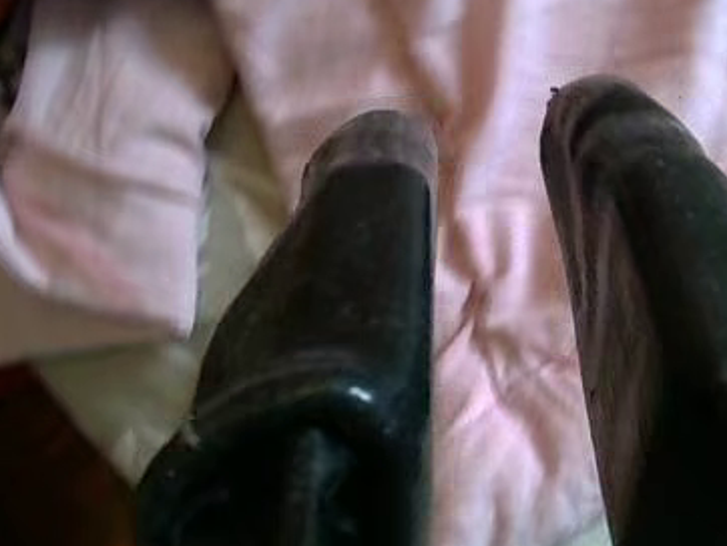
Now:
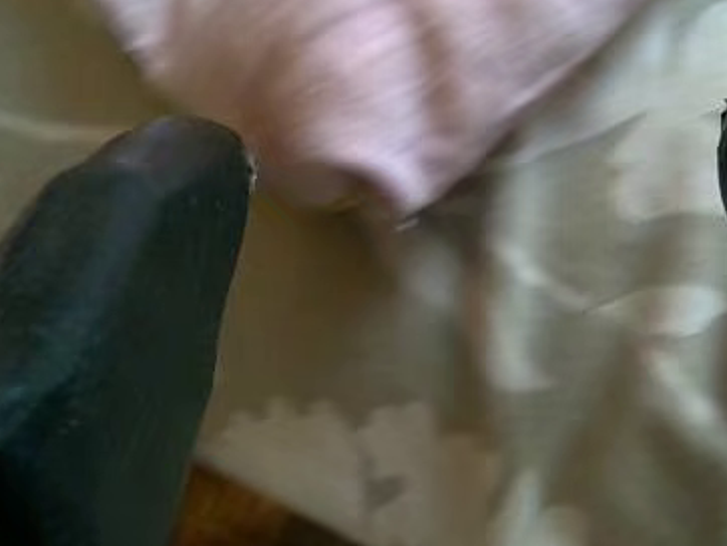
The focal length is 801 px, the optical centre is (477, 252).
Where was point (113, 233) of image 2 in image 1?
on the gripper
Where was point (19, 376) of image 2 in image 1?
on the gripper
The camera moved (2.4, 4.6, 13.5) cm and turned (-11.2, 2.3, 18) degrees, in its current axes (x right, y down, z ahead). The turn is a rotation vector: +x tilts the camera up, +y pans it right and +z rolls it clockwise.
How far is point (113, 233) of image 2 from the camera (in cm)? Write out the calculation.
In image 1: it moves with the camera, so can't triangulate
Depth ≈ 6.3 cm
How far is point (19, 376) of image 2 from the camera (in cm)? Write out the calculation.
In image 1: it moves with the camera, so can't triangulate
Depth ≈ 5.3 cm
